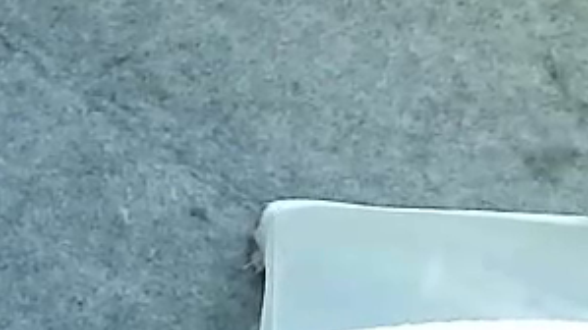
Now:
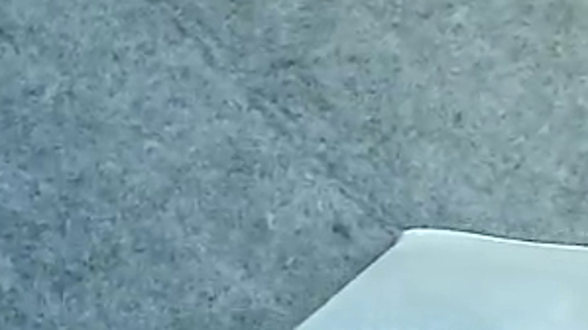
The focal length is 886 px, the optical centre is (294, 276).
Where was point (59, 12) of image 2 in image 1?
out of view
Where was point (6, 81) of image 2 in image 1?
out of view
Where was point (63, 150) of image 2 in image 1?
out of view
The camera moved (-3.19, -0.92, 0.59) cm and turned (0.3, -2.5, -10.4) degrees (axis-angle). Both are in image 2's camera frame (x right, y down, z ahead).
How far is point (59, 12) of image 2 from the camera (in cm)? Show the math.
In image 1: out of view, so can't triangulate
Depth by eye ≈ 32.2 cm
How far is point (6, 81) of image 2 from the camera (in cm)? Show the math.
In image 1: out of view, so can't triangulate
Depth by eye ≈ 31.3 cm
